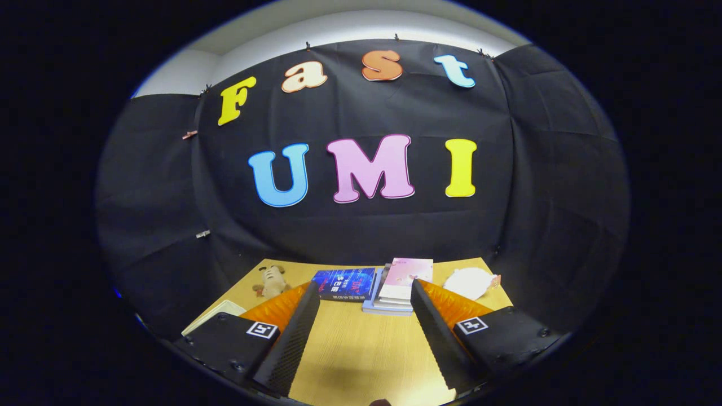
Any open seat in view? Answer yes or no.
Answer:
No
The blue book at (344, 283) — depth? A rough figure will do.
Answer:
Roughly 0.62m
